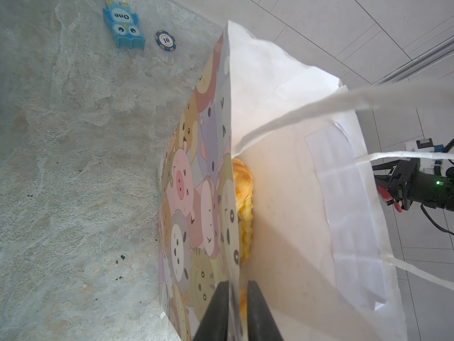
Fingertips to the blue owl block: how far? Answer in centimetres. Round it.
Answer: 43 centimeters
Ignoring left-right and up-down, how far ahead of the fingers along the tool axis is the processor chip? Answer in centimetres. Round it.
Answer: not visible
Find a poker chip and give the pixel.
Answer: (165, 41)
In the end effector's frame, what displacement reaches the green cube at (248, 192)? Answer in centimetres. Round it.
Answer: not in this picture
